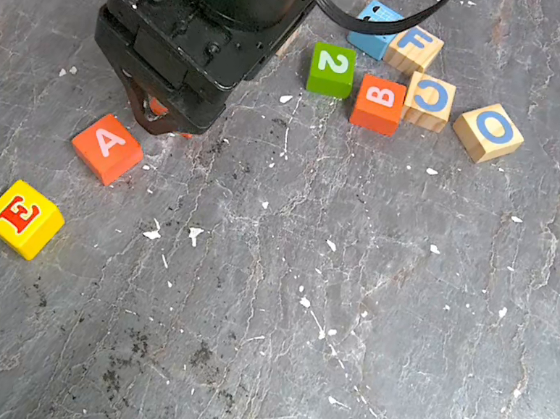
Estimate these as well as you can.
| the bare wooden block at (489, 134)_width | 3.4cm. |
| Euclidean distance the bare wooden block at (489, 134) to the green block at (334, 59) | 11.0cm. |
